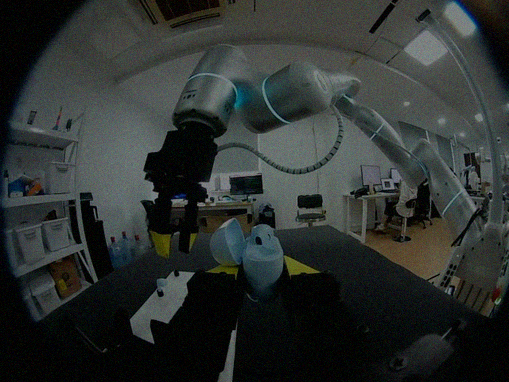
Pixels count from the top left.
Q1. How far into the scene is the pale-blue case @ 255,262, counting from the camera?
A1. 0.1m

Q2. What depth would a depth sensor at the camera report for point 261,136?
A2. 2.8m

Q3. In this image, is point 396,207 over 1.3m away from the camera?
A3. Yep

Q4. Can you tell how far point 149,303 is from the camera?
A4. 0.2m

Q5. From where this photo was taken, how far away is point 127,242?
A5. 1.4m

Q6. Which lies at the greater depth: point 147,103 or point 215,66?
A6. Point 147,103

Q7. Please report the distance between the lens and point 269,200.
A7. 2.8m

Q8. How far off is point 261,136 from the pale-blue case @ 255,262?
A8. 2.9m

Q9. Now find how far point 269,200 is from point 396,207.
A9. 2.1m

